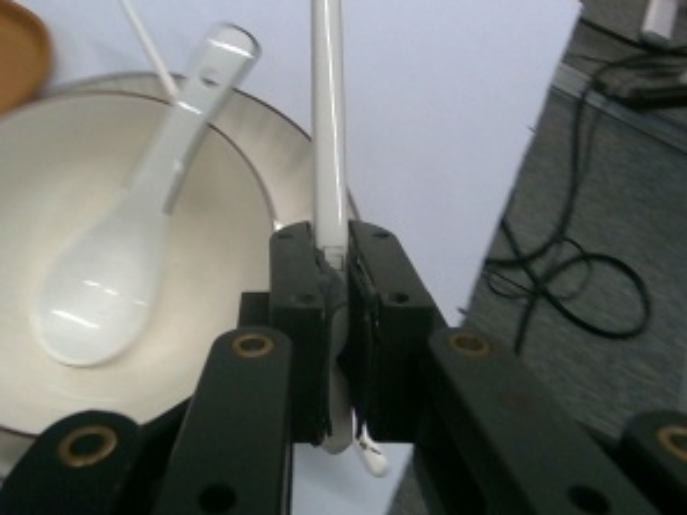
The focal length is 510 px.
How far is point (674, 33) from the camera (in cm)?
136.6
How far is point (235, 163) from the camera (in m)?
0.178
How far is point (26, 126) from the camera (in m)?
0.176
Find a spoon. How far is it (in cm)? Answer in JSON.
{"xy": [100, 281], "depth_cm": 19.3}
